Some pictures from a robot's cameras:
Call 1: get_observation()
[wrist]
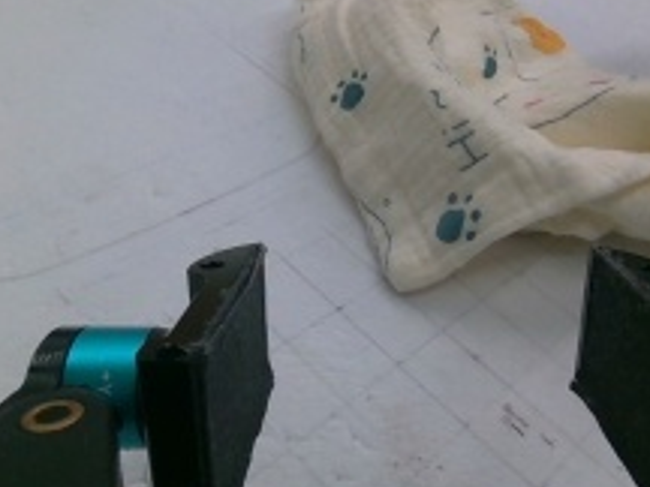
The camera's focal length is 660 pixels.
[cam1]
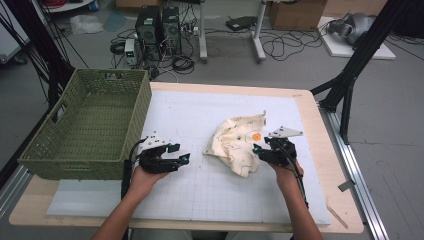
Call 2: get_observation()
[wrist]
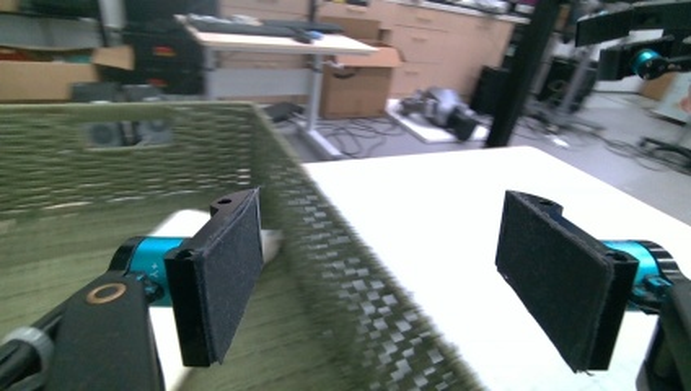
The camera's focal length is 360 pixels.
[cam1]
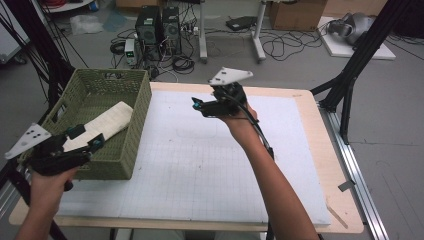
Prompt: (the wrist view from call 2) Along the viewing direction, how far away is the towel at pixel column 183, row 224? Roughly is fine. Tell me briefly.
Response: I'd say 344 mm.

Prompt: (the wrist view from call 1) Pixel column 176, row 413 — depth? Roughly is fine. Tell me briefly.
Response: 72 mm or so.

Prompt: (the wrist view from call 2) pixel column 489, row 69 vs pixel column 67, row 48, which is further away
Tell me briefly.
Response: Pixel column 489, row 69 sits farther back.

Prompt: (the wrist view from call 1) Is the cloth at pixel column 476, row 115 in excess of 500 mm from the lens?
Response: no

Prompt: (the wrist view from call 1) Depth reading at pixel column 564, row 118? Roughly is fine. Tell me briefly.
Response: 228 mm, roughly.

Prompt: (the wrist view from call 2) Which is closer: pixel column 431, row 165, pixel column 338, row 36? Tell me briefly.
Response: Pixel column 431, row 165 is closest.

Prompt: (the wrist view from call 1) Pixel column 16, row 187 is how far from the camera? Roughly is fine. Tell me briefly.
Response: The camera is 201 mm from pixel column 16, row 187.

